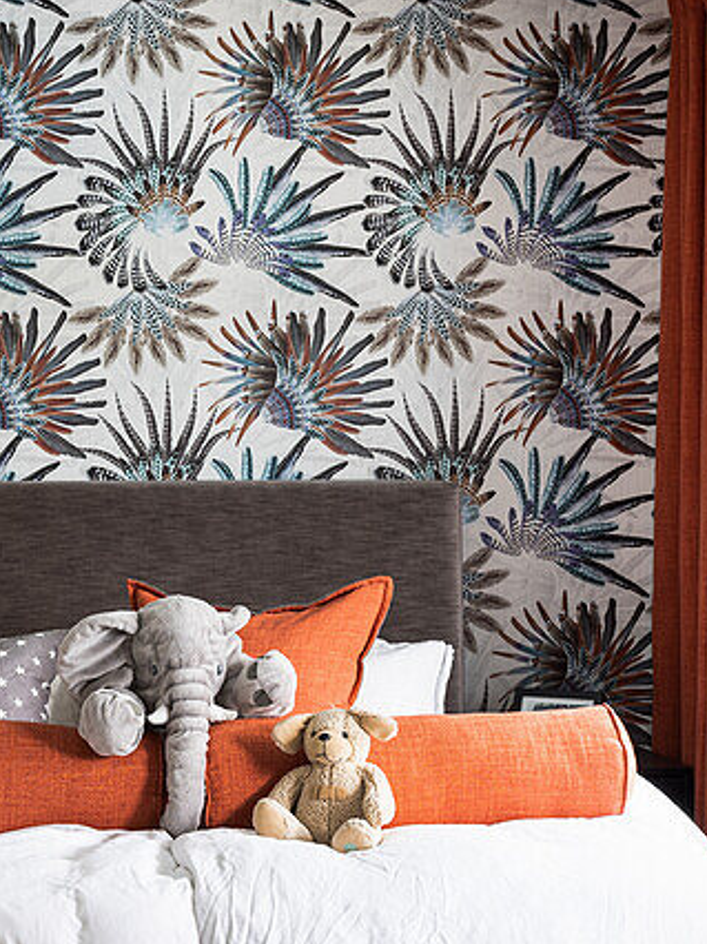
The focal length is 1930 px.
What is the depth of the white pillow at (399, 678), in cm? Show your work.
Edge pixels: (362, 678), (450, 678)
Physical size: about 21.0 cm
Apparent size = 450 - 362 = 88 px
Distance = focal length * physical size / apparent size = 1930 * 21.0 / 88 = 460.6 cm
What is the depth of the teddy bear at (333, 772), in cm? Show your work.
Edge pixels: (254, 806), (395, 805)
Physical size: about 23.4 cm
Apparent size = sqrt((395 - 254)^2 + (806 - 805)^2) = 141 px
Distance = focal length * physical size / apparent size = 1930 * 23.4 / 141 = 320.3 cm
